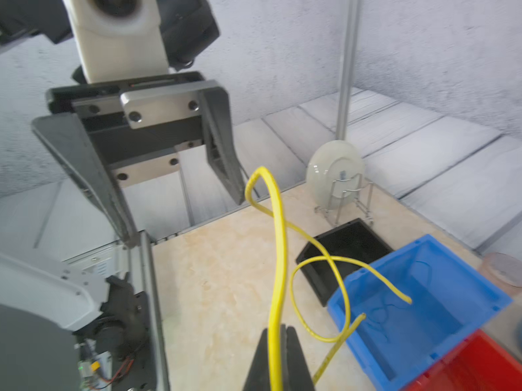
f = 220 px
In the real world, how long is the blue bin @ (406,336)?
I'd put the blue bin @ (406,336) at 248mm.

I'd like the distance from the camera to the blue bin @ (406,336).
415mm or so.

